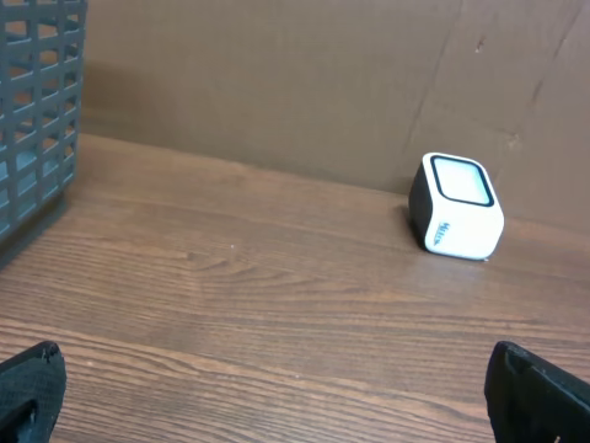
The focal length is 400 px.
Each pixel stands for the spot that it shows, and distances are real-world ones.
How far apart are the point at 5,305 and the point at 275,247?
0.829 ft

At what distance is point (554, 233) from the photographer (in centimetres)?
62.9

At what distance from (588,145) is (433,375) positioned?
0.472m

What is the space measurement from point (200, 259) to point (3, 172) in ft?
0.598

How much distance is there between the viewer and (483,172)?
53.7 cm

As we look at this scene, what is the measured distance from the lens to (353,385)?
0.303 meters

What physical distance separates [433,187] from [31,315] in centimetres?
43.6

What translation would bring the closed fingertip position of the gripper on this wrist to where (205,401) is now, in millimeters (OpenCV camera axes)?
(-53, 87, 168)

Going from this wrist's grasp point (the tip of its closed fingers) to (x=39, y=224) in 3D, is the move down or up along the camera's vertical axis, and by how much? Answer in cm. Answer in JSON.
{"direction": "up", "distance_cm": 3.1}

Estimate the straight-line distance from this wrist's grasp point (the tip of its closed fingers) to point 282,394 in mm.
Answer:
208

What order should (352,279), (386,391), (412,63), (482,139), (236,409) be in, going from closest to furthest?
(236,409), (386,391), (352,279), (412,63), (482,139)

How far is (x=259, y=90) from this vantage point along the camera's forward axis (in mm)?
574

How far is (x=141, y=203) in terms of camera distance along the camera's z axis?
0.460 m

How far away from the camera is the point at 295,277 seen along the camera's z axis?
15.78 inches

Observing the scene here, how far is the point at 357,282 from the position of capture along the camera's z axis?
41.7cm

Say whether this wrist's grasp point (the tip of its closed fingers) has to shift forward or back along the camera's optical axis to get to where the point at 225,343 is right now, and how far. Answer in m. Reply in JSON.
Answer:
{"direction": "forward", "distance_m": 0.214}

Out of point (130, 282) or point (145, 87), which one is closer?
point (130, 282)

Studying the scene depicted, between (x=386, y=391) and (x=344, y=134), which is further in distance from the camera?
(x=344, y=134)

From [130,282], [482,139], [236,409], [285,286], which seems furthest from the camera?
[482,139]

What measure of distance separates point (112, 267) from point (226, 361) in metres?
0.144

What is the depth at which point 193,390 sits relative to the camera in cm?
26.8

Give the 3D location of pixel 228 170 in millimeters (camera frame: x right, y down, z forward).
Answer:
(-100, -75, 587)

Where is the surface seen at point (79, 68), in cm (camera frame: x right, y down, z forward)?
(-19.6, -13.9, 34.9)

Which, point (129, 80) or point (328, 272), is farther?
point (129, 80)

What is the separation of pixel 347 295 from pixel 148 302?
0.186m

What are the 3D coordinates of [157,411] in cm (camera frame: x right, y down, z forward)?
(-8.8, 12.2, 24.9)

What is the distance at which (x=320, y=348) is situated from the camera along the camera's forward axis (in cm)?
32.7
